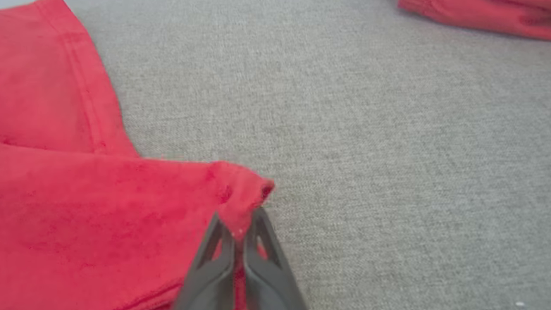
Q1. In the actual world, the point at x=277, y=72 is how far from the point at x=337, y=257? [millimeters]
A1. about 115 millimeters

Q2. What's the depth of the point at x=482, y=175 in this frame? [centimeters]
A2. about 14.7 centimeters

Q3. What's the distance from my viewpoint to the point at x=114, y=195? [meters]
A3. about 0.121 meters

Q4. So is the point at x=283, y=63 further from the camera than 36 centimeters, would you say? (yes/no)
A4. no

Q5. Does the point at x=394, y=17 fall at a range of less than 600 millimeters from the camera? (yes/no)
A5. yes

